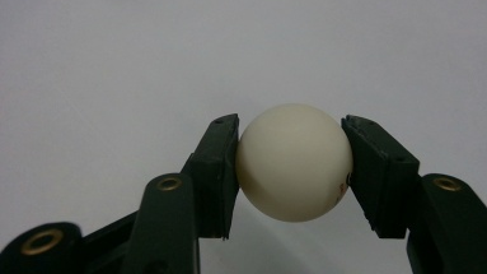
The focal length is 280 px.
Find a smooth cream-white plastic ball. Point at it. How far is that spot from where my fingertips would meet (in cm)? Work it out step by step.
Where the fingertips would meet: at (290, 136), depth ≈ 11.2 cm
Smooth cream-white plastic ball: at (293, 151), depth ≈ 8.1 cm
Forward = object depth − fingertip depth = 8.1 − 11.2 = -3.1 cm
Right of the fingertips ≈ -0.2 cm
Down from the fingertips ≈ 0.2 cm
Total distance = √(forward² + right² + down²) = √((-3.1)² + (-0.2)² + 0.2²) = 3.1 cm
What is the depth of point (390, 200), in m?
0.073
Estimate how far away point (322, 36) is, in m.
0.228
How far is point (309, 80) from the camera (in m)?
0.202
